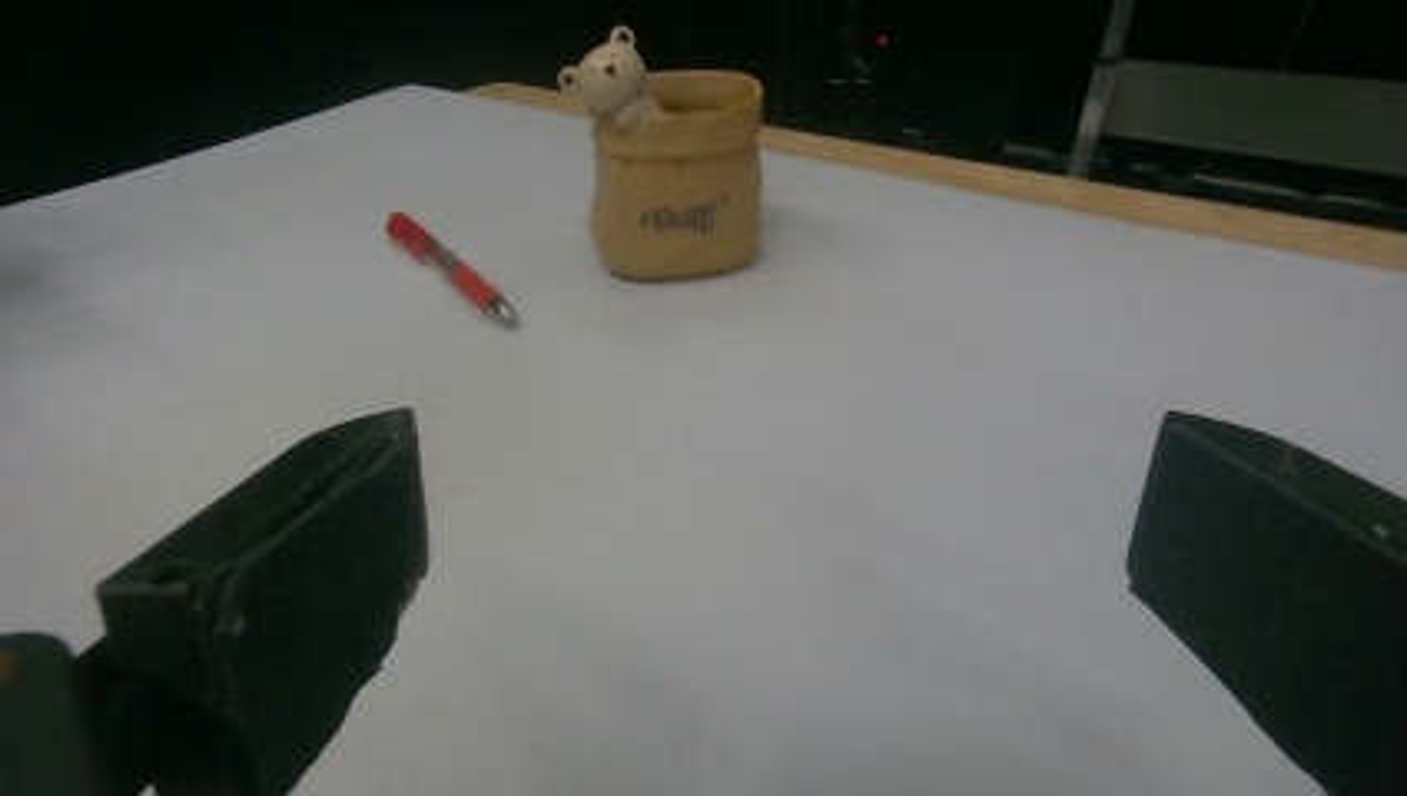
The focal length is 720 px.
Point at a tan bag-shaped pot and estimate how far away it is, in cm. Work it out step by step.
Location: (675, 203)
Edges: (598, 174), (758, 174)
Span in the image = 758 - 598 = 160 px
Actual span ≈ 7.0 cm
Depth = focal length · actual span / span in the image = 720 · 7.0 / 160 = 31.5 cm
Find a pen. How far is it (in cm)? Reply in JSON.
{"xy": [406, 233], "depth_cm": 38.0}
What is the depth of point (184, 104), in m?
0.632
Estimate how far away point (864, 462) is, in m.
0.238
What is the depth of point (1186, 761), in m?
0.157
